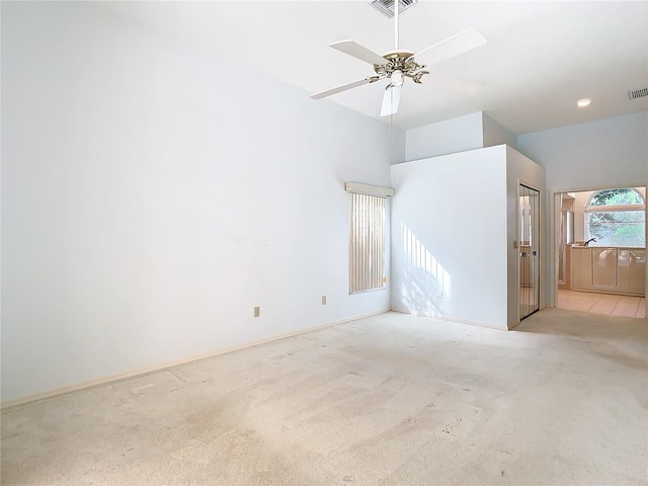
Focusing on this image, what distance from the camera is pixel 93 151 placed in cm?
277

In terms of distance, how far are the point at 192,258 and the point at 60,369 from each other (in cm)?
130

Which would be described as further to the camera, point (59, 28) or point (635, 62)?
point (635, 62)

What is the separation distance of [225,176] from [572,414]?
11.4ft

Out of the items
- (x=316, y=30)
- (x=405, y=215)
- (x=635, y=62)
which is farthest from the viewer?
(x=405, y=215)

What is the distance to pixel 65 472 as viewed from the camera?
174 cm

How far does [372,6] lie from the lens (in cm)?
270

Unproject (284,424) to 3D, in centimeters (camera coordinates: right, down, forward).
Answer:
(-25, 114, 218)

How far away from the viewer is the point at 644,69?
12.4ft

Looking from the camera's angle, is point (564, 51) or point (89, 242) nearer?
point (89, 242)

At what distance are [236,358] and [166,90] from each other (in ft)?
8.51

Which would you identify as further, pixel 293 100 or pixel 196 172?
pixel 293 100

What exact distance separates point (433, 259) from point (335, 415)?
337 cm

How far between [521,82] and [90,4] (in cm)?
440

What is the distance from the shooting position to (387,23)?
9.58ft

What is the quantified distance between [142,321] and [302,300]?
1.85 metres

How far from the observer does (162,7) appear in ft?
9.14

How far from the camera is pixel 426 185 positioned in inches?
206

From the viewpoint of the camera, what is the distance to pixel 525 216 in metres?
5.31

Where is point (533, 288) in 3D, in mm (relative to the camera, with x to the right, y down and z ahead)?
(3366, 725, 5582)

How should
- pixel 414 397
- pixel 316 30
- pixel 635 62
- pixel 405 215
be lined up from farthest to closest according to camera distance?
1. pixel 405 215
2. pixel 635 62
3. pixel 316 30
4. pixel 414 397

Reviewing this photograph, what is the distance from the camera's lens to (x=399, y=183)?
5.55 metres

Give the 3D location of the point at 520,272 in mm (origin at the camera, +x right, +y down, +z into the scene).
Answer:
(2889, 438, 5086)
